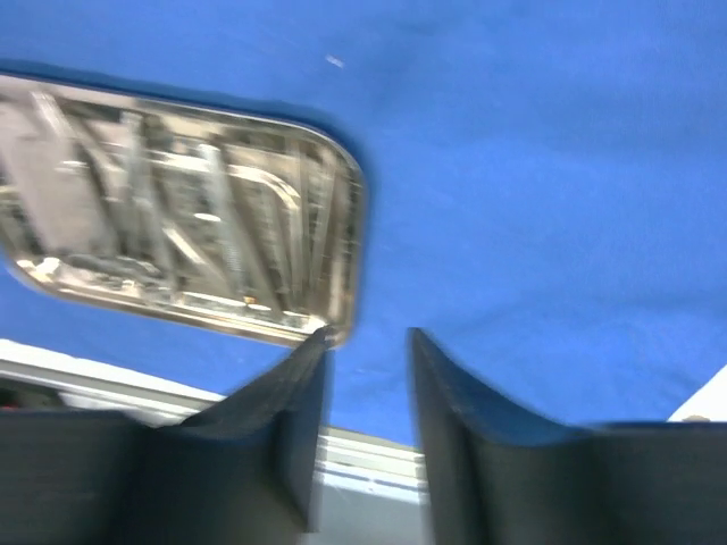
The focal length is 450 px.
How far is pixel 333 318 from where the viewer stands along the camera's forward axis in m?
0.296

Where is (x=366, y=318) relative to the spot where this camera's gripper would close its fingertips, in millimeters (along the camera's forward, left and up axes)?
(141, 3, -7)

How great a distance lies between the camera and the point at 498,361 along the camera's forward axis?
0.976 ft

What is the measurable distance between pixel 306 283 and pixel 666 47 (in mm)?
213

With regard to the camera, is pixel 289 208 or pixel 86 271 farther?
pixel 86 271

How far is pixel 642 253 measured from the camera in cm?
22.7

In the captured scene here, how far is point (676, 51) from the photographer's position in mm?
172

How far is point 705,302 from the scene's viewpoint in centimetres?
24.0

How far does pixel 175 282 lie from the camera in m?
0.303

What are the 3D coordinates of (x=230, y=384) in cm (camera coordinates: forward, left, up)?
(37.3, 11.9, -8.8)

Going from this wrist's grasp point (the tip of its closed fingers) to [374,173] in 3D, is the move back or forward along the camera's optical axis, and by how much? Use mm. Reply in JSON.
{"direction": "forward", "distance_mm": 74}

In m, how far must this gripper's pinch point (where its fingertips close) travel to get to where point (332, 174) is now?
0.108

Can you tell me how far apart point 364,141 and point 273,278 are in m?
0.114

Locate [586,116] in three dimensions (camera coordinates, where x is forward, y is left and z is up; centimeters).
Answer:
(19.1, -9.2, 7.0)

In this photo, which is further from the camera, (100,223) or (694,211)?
(100,223)

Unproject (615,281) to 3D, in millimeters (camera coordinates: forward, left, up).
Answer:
(240, -131, -1)

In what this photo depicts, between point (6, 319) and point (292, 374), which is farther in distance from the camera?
point (6, 319)

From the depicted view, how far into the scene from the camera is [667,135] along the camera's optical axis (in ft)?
0.625

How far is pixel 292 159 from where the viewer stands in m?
0.228

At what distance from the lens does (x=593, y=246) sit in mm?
229

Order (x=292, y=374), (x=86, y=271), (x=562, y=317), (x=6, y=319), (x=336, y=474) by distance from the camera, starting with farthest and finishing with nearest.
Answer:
(x=336, y=474) > (x=6, y=319) > (x=86, y=271) > (x=562, y=317) > (x=292, y=374)

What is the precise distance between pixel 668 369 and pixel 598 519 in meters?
0.302

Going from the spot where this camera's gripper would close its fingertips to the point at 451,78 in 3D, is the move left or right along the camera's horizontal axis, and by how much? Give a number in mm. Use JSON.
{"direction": "right", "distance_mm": 35}

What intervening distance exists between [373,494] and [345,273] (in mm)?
304

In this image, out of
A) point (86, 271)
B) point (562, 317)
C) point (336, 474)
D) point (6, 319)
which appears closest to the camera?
point (562, 317)

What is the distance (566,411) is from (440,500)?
0.939 feet

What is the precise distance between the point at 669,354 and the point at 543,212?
0.435ft
